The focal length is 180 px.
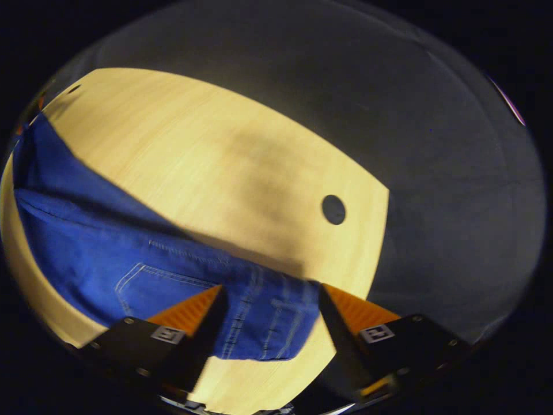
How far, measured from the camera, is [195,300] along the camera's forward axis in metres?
0.102

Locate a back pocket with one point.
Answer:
[158, 287]

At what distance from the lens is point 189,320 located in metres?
0.075

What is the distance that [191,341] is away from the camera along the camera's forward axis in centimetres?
5.3

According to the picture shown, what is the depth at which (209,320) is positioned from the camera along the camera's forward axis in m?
0.086

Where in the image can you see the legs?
[65,231]

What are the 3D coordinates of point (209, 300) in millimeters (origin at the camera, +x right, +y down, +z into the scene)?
(-50, 79, 106)

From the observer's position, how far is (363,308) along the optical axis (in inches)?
3.44

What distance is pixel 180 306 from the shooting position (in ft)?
0.293

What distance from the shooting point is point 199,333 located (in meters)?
0.065

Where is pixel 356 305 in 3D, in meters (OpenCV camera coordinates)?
(0.058, 0.076, 0.092)

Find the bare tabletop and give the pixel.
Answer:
[222, 155]

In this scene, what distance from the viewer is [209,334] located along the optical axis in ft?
0.253
